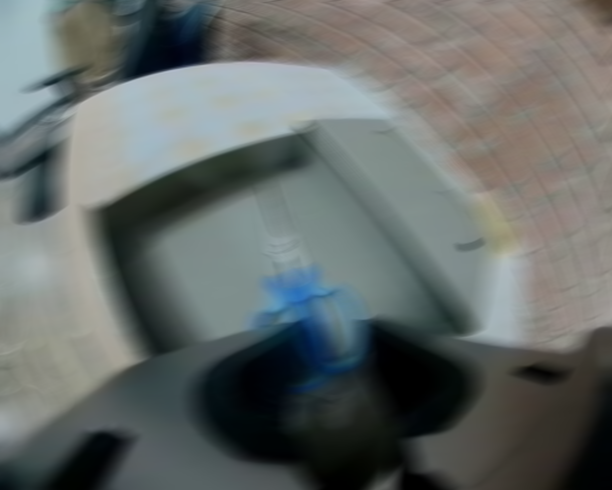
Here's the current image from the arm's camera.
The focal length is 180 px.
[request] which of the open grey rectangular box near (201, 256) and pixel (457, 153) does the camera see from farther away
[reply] pixel (457, 153)
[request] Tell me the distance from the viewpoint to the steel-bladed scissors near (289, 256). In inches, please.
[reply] 5.3
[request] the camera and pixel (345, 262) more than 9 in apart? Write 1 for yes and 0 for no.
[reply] 0
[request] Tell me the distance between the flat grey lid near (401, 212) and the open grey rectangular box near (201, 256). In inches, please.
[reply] 6.2
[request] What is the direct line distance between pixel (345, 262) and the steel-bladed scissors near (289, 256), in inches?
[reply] 1.8
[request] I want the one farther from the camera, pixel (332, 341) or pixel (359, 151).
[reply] pixel (359, 151)
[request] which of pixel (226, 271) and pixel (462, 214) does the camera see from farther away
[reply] pixel (462, 214)
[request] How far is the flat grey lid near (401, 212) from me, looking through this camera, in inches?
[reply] 5.5
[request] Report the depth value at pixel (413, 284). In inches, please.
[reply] 5.5
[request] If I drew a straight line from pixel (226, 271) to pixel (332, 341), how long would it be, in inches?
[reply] 3.5
